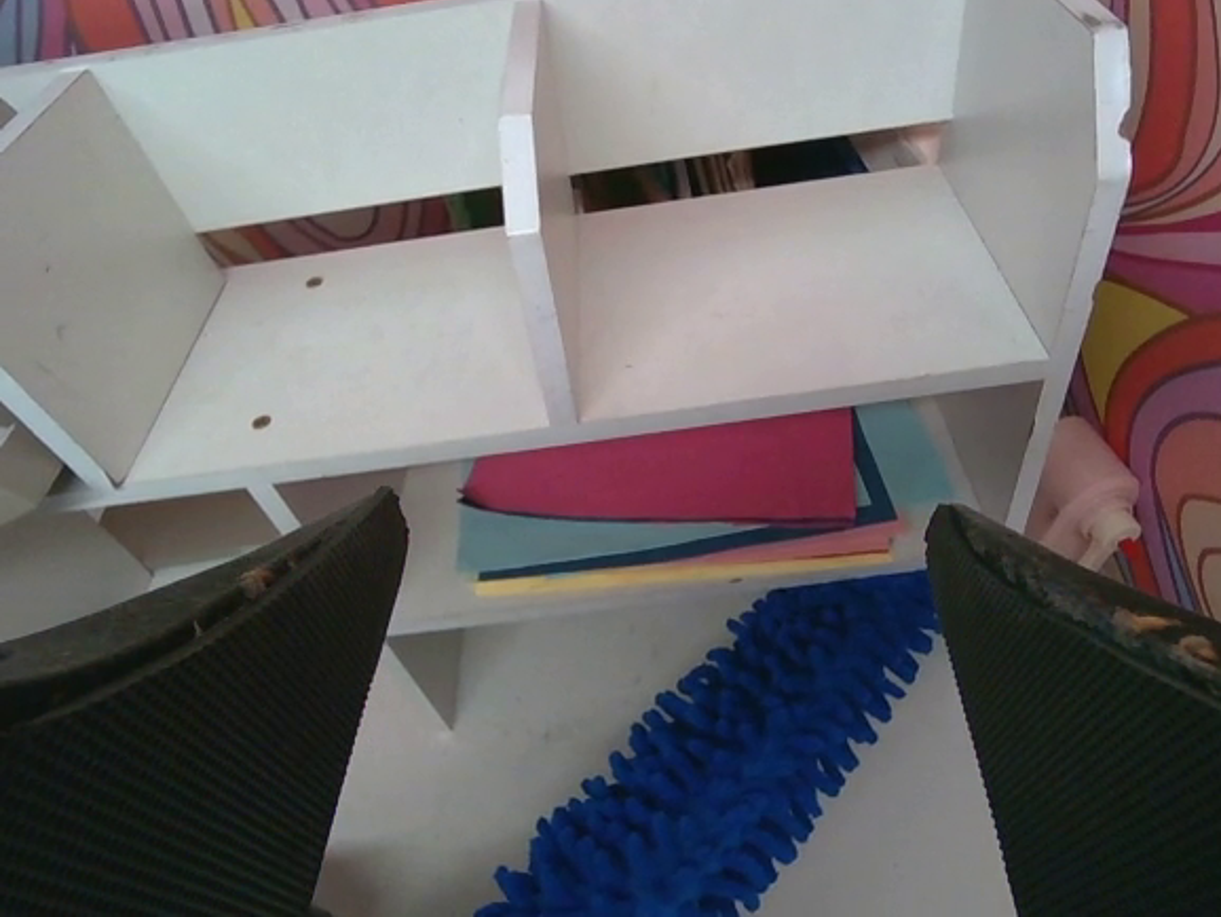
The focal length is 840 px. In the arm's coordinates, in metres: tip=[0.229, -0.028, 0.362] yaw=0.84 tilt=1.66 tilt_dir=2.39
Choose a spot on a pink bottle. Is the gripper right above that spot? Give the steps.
Pink bottle: pixel (1082, 516)
Where the gripper would land: (742, 880)
Offset right in the picture ~ 0.211 m
Offset up in the picture ~ 0.221 m
Picture right, in the arm's axes = (cos(yaw), sin(yaw)) = (cos(0.84), sin(0.84)) = (0.667, 0.745)
Picture up, in the arm's axes = (-sin(yaw), cos(yaw)) = (-0.745, 0.667)
Move = offset right * picture right + offset up * picture up = 0.211 * (0.667, 0.745) + 0.221 * (-0.745, 0.667) = (-0.024, 0.305) m
New position = tip + move = (0.229, -0.028) + (-0.024, 0.305) = (0.205, 0.277) m
Length of the move = sqrt((-0.024)**2 + 0.305**2) = 0.306 m
Lined up (within 0.02 m)? 0.306 >= 0.02, so no
